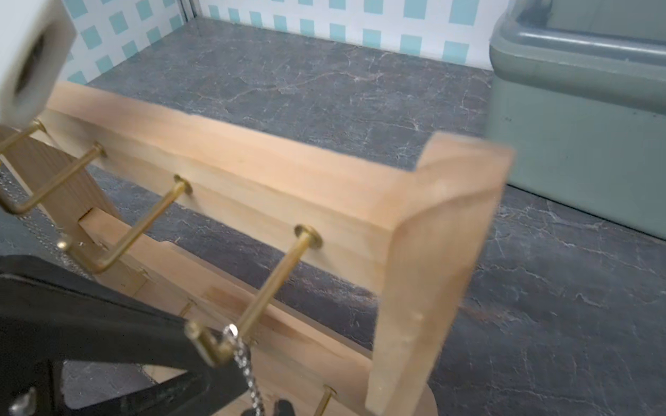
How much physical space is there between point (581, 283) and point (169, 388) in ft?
0.876

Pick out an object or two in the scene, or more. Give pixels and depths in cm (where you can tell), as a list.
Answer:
- gold hook (275,281): 7.0 cm
- thin silver chain (241,362)

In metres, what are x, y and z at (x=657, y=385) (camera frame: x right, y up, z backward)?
(0.171, -0.091, -0.225)

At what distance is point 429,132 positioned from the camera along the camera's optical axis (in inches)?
15.23

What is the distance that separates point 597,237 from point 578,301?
0.185 feet

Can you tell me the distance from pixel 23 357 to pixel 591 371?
27.4 cm

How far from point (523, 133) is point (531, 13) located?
0.070 metres

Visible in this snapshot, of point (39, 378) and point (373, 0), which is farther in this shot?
point (373, 0)

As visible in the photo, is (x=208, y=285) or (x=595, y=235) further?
(x=595, y=235)

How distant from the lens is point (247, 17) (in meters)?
0.675

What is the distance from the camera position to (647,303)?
10.14 inches

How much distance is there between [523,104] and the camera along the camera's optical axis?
0.270 meters

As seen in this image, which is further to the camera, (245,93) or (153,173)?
(245,93)

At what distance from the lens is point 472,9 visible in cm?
47.2

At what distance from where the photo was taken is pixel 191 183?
0.091 meters

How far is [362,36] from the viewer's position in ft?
1.863

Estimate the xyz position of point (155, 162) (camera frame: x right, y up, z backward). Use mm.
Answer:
(-50, 12, -94)

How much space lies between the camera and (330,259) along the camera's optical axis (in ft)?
0.265
